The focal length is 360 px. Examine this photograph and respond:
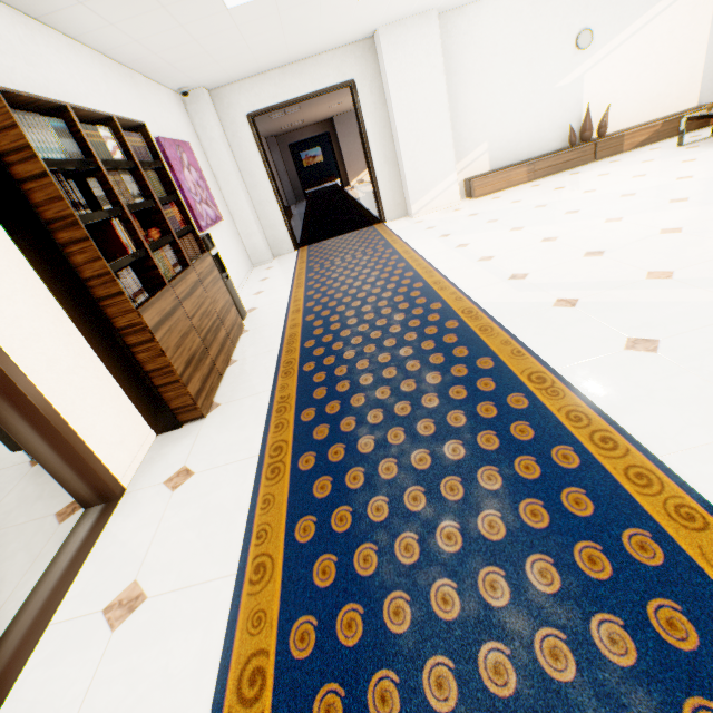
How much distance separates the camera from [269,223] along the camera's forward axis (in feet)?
24.1

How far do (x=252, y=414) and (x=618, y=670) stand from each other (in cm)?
231

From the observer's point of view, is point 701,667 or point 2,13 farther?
point 2,13

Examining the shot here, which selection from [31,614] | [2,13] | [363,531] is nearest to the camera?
[363,531]

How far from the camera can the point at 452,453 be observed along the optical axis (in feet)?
6.05

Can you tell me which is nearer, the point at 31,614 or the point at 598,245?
the point at 31,614

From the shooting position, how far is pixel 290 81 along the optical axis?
20.6 feet

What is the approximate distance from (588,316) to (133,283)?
3.25m

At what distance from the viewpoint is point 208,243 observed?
4.16 meters

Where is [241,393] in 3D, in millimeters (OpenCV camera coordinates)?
(-972, 315, 3006)

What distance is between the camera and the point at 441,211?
23.1 ft

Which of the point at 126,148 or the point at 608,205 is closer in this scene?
the point at 126,148

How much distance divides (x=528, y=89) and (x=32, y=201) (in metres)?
8.06

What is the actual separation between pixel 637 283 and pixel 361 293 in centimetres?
260

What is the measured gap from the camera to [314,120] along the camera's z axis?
1559cm

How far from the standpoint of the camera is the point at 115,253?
2.55 meters

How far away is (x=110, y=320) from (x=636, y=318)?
11.6 feet

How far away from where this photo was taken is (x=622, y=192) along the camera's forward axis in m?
4.89

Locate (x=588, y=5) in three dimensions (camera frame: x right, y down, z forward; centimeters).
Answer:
(405, -612, 621)

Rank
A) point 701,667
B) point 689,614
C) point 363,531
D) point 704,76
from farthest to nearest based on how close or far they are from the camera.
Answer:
point 704,76 > point 363,531 > point 689,614 > point 701,667

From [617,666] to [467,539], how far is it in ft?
1.78

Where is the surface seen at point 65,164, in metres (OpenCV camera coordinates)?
(-1.74, -1.15, 2.13)

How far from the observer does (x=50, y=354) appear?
6.89 feet
